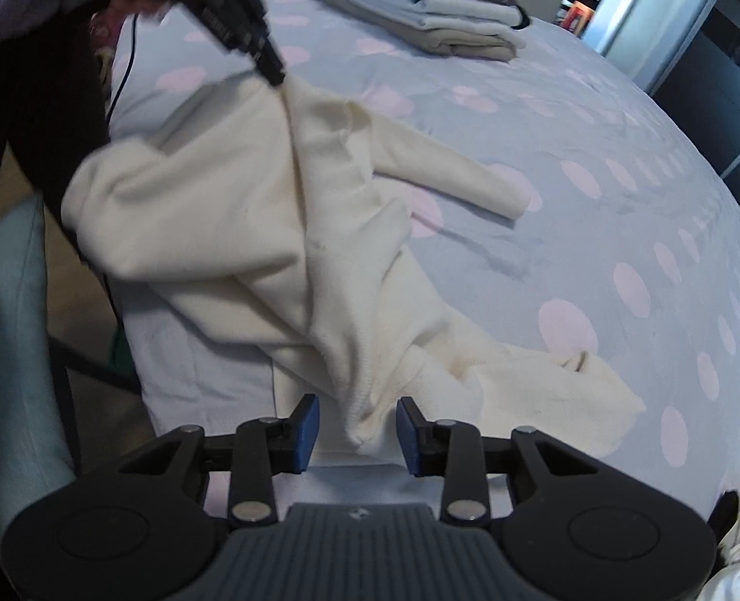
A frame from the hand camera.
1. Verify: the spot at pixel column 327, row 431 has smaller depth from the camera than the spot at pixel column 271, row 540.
no
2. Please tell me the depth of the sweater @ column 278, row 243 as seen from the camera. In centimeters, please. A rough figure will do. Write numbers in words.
twenty-two centimetres
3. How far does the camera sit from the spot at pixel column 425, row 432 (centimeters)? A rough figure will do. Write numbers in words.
ten centimetres
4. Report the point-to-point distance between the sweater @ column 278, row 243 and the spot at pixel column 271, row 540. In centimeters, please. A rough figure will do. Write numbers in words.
nineteen centimetres
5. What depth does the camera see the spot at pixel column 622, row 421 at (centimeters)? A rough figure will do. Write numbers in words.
twenty-two centimetres
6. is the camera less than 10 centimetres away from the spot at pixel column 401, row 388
no
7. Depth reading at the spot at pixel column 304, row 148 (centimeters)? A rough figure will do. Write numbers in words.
twenty-five centimetres
